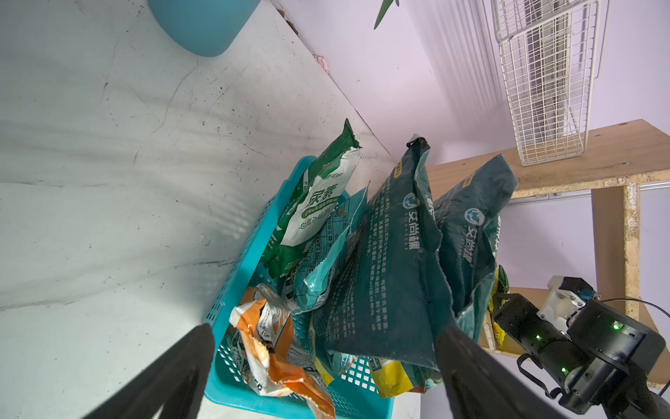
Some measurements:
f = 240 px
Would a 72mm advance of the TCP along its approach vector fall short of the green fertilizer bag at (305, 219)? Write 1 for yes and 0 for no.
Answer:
1
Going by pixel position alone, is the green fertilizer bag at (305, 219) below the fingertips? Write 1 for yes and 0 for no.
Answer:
0.
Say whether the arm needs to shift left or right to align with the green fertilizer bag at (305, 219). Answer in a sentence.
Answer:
To bring the tool in line with the green fertilizer bag at (305, 219), nudge it left.
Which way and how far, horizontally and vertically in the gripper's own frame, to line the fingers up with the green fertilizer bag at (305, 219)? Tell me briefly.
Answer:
It's 26mm left and 40mm down in the gripper's frame.
